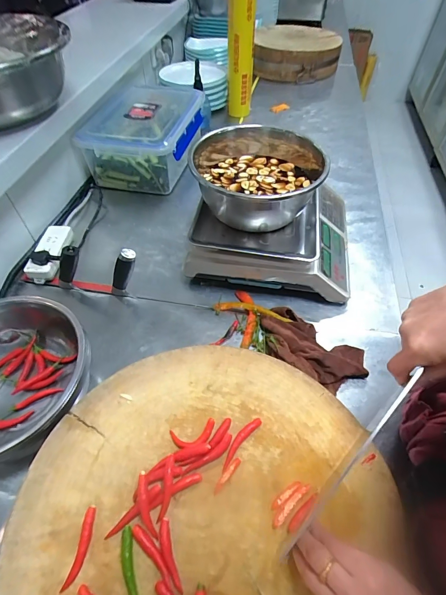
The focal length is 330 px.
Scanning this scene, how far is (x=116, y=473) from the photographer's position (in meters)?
0.375

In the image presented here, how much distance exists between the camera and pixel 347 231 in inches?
31.88

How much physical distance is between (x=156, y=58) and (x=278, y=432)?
5.024ft

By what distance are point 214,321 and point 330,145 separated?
830mm

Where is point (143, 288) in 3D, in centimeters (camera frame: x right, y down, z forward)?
(-16.7, -1.8, 68.8)

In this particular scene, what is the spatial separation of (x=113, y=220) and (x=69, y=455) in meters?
0.637

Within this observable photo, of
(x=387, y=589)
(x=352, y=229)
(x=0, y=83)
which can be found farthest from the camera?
(x=352, y=229)

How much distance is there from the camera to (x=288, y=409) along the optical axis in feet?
1.376

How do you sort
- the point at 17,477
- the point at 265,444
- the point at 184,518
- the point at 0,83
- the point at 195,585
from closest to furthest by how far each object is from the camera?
1. the point at 195,585
2. the point at 184,518
3. the point at 265,444
4. the point at 17,477
5. the point at 0,83

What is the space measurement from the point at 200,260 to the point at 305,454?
0.383 metres

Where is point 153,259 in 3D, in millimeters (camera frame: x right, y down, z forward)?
(-159, -88, 754)

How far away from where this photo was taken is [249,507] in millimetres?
356

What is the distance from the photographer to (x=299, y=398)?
0.425m

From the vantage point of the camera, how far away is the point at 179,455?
1.251 feet

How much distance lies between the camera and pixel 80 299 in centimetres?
71.5

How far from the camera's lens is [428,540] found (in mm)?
314

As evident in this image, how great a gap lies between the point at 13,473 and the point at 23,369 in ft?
0.517

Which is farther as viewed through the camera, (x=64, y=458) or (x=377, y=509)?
(x=64, y=458)

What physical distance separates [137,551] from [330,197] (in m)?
0.776

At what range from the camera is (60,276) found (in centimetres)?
67.7

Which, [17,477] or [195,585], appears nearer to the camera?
[195,585]

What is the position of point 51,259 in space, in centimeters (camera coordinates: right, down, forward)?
(-36.5, -8.0, 70.1)

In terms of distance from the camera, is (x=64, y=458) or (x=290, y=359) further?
(x=290, y=359)
